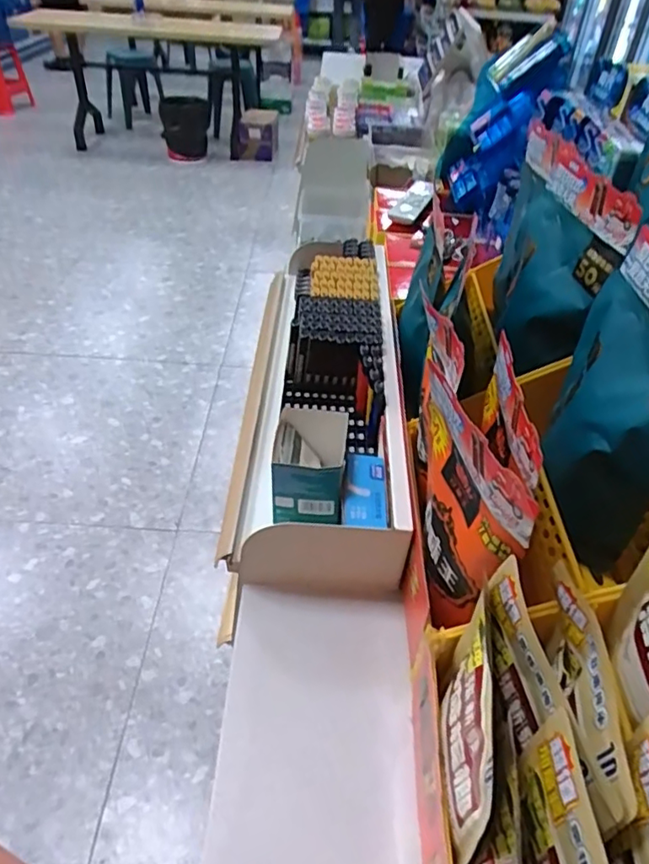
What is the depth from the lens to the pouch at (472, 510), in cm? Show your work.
Edge pixels: (432, 362), (438, 628)
True size parallel to the image plane ≈ 20.2 cm
Size in pixels = √((438 − 432)² + (628 − 362)²) = 266 px
Focal length ≈ 590 px
Distance = focal length × true size / size in pixels = 590 × 20.2 / 266 = 44.8 cm
